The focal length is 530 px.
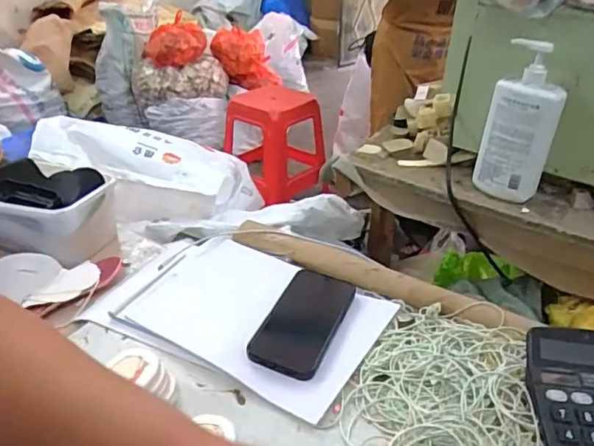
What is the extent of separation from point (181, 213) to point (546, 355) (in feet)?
2.537

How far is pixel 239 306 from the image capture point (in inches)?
32.22

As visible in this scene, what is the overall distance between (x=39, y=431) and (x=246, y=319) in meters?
0.563

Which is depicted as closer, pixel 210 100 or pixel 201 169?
pixel 201 169

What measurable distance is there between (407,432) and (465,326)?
151 mm

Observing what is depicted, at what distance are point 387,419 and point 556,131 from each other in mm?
664

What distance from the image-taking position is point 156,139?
1080 mm

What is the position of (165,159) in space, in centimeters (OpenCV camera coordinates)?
(-25.5, -12.2, 101.6)

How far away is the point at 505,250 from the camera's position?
983 mm

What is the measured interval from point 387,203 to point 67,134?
66.0 cm

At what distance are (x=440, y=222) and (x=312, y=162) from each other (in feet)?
5.145

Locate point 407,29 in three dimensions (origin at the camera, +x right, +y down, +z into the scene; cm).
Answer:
(32.7, -57.3, 155.9)

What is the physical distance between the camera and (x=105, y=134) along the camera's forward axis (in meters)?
1.037

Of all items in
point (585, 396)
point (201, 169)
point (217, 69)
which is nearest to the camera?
point (585, 396)

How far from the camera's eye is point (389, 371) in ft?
1.692

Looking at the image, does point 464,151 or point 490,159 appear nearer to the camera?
point 490,159

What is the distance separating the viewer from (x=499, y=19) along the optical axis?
0.889 meters

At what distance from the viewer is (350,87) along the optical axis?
222.0 cm

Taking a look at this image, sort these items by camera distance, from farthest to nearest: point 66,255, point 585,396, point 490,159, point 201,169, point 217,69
point 217,69, point 201,169, point 490,159, point 66,255, point 585,396

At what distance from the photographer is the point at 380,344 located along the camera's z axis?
0.548m

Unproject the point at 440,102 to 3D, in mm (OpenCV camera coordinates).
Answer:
(303, -254, 1113)

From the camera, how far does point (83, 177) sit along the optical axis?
2.477ft

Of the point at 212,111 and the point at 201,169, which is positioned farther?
the point at 212,111
